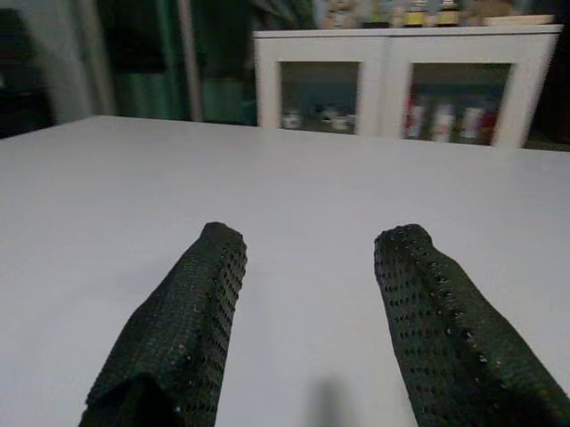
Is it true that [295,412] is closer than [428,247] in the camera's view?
No

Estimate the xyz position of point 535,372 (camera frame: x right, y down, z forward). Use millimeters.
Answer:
(39, 25, 56)

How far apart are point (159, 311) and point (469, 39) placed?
89.6 cm

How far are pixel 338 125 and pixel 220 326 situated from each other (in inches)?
36.13

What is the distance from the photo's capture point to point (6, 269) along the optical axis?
0.844 ft

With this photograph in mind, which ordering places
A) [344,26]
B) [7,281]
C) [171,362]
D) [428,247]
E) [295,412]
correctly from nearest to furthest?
[171,362], [428,247], [295,412], [7,281], [344,26]

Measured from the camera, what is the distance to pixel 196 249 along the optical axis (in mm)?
80

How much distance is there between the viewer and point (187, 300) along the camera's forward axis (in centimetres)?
6.5

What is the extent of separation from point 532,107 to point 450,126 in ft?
0.542

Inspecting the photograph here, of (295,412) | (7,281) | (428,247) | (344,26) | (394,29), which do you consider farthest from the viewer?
(344,26)

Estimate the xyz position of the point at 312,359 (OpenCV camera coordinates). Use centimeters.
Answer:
(1.4, 7.5, 17.8)

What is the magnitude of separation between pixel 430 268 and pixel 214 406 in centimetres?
5.2

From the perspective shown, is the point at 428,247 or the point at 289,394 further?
the point at 289,394

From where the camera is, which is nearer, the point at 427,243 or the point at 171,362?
the point at 171,362

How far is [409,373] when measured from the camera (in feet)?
0.264

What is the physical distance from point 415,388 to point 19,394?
178 millimetres

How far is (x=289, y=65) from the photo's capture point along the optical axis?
0.904 meters

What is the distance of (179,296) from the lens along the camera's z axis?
2.58 inches

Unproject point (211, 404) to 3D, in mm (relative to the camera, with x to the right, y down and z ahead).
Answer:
(-14, 38, 69)

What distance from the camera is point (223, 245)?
83 mm

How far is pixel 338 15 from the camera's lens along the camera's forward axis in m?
0.980

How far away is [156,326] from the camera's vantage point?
0.060m
